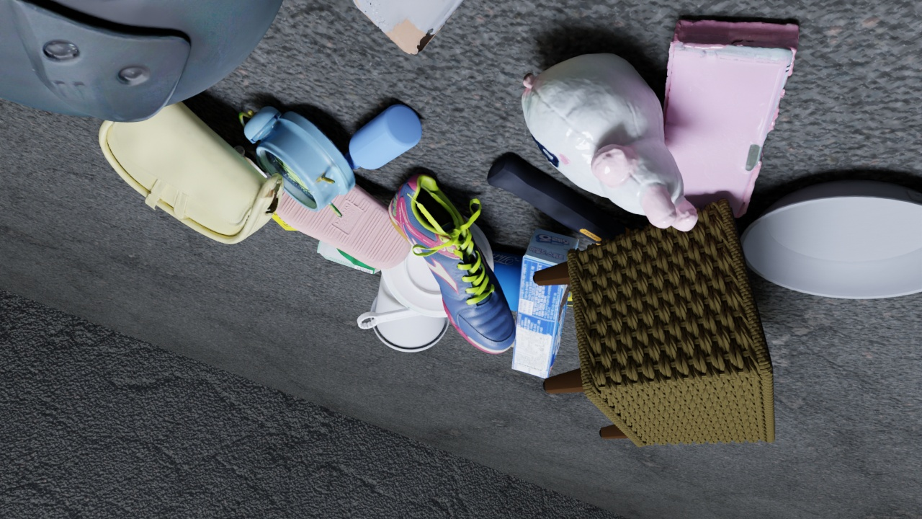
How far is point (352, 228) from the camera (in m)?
0.841
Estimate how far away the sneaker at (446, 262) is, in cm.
80.5
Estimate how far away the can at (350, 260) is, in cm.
102.5
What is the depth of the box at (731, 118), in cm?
58.2
